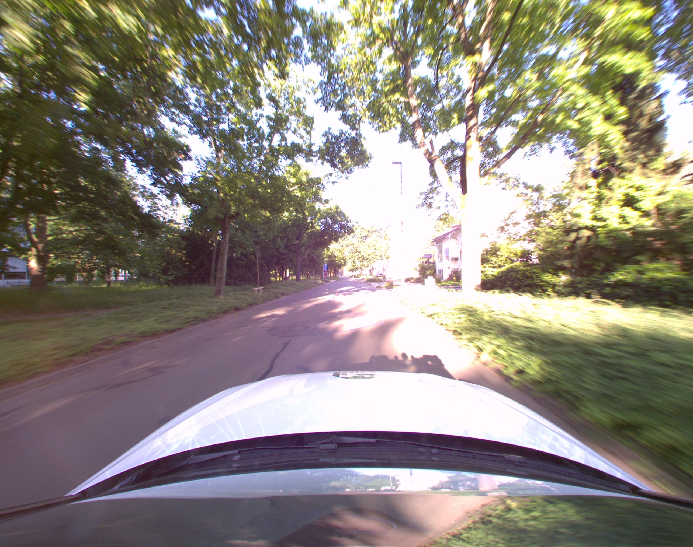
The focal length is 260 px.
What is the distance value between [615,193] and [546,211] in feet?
21.8

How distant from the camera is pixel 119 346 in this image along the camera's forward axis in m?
5.82

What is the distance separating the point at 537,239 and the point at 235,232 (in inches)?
999

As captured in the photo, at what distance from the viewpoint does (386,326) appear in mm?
7448

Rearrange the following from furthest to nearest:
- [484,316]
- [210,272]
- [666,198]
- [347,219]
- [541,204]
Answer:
[347,219]
[210,272]
[541,204]
[666,198]
[484,316]

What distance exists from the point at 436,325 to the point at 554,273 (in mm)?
6700

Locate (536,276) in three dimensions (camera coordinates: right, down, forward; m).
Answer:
(7.59, 0.10, 10.36)

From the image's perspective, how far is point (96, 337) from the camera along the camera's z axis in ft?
17.5

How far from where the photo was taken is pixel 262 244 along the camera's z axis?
31392 millimetres

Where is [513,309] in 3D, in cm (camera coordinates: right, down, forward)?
(316, 68, 491)

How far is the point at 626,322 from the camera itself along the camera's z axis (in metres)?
3.29

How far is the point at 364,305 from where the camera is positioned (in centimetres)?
1252

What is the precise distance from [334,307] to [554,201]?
1266 cm

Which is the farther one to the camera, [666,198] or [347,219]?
[347,219]

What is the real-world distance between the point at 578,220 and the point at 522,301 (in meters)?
6.18

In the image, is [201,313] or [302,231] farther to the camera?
[302,231]

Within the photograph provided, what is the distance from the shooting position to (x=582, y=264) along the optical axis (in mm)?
10291

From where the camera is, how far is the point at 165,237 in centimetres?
1960

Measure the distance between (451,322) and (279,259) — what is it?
31.6 meters

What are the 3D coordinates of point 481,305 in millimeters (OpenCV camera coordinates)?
(2949, 684, 5669)

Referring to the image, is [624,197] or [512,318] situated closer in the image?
[512,318]

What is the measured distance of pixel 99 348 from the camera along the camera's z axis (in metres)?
5.35

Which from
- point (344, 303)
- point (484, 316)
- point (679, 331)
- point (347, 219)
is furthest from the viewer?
point (347, 219)
